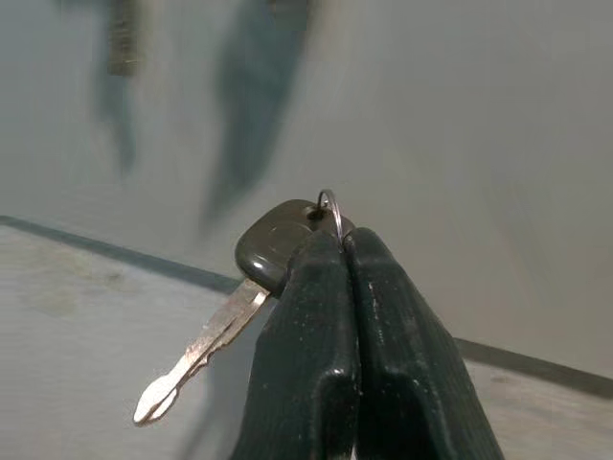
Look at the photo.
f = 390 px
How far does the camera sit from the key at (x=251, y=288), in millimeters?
Roughly 104 millimeters.
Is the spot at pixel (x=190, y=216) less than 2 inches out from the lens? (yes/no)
No.
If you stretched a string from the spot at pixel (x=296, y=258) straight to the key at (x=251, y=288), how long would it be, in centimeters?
Roughly 2.5 centimeters.
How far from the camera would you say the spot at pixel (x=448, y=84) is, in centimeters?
Roughly 9.8 centimeters.
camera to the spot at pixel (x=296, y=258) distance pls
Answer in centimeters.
Roughly 8.5 centimeters.
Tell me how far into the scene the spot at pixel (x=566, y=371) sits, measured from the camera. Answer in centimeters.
Roughly 11.7 centimeters.
